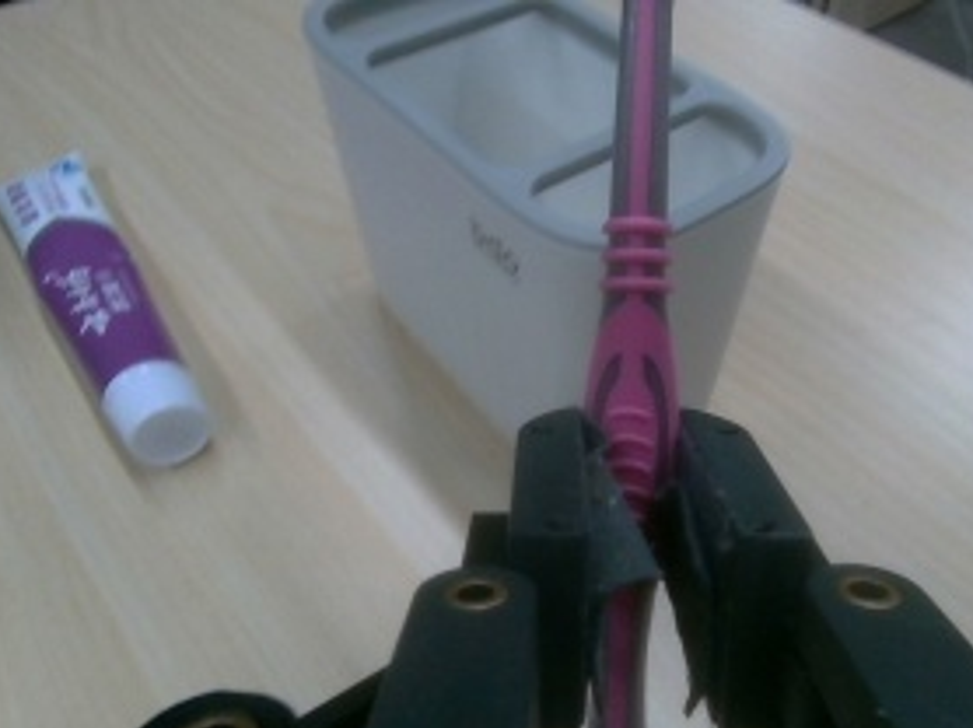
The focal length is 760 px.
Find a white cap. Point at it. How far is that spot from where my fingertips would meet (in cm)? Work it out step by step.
Where the fingertips would meet: at (615, 463), depth ≈ 11.2 cm
White cap: at (155, 411), depth ≈ 24.5 cm
Forward = object depth − fingertip depth = 24.5 − 11.2 = 13.3 cm
Right of the fingertips ≈ -13.8 cm
Down from the fingertips ≈ -0.9 cm
Total distance = √(forward² + right² + down²) = √(13.3² + (-13.8)² + (-0.9)²) = 19.2 cm
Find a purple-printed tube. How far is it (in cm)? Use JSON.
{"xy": [75, 253], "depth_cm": 30.0}
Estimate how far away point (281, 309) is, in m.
0.311
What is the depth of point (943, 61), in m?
1.755
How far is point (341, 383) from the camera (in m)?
0.289
